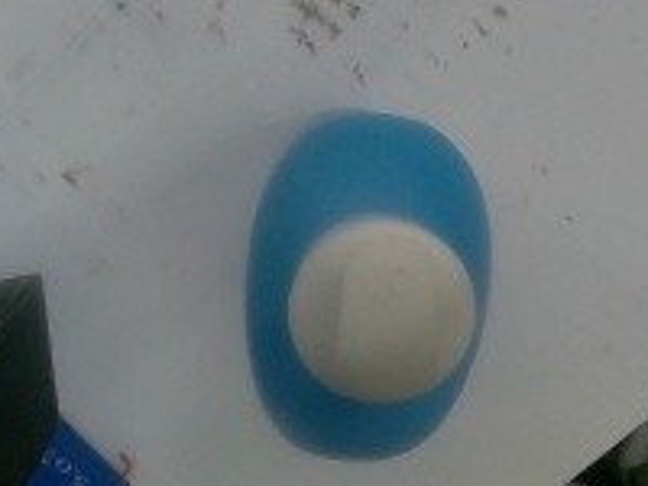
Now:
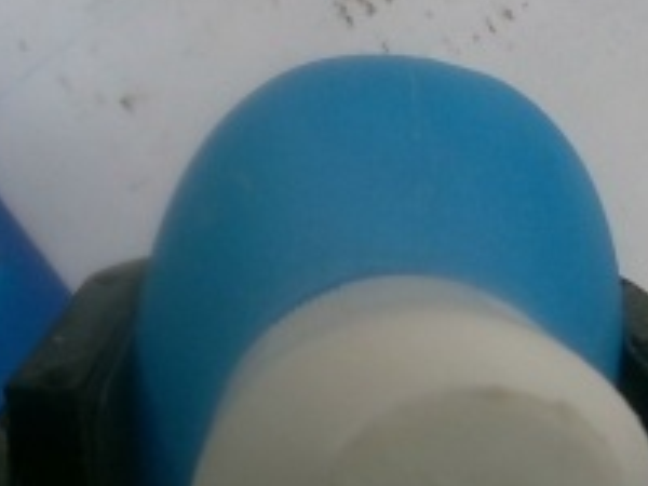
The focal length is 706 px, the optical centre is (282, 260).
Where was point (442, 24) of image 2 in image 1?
[422, 35]
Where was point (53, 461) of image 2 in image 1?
on the gripper
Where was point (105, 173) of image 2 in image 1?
[58, 260]
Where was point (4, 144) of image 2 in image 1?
out of view
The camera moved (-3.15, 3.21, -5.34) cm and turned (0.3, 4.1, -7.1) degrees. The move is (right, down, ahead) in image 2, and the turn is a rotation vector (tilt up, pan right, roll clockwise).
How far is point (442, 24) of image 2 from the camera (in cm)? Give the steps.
Same point in image 1: (422, 35)
Lens distortion: small
Corrected for the turn = (422, 35) rotated by (-0.3, -4.1, 7.1) degrees = (396, 58)
Parallax in x = 396 − 442 = -46 px
Pixels from centre = 396 − 282 = 114 px
Depth = (focal length × move right − pixels from centre × move ahead) / parallax = (706 × (-3.15) − 114 × (-5.34)) / (-46) = (-2223.9 − (-608.76)) / (-46) = -1615.14 / (-46) = 35.1 cm
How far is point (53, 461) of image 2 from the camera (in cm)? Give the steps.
Same point in image 1: it moves with the camera, so can't triangulate
Estimated depth ≈ 7.3 cm
